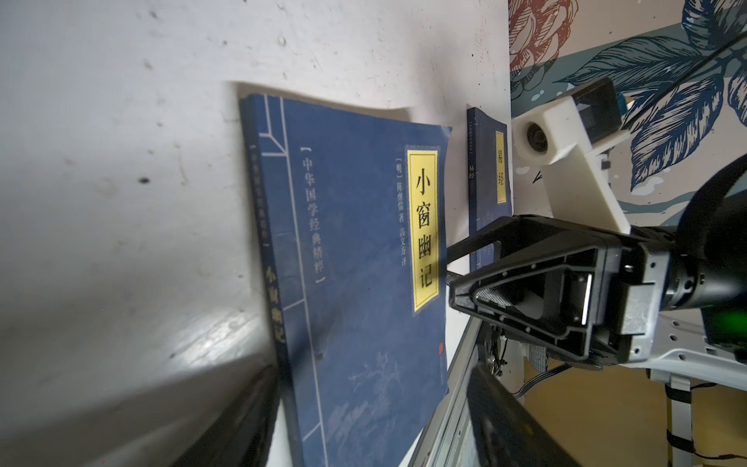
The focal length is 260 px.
> If the end effector should aim straight at the navy book at (346, 172), what in-plane move is needed, in millimeters?
Just 10 millimetres left and 57 millimetres up.
> Would you say the yellow label at (421, 159) is less than 90 millimetres from the gripper's fingertips?
no
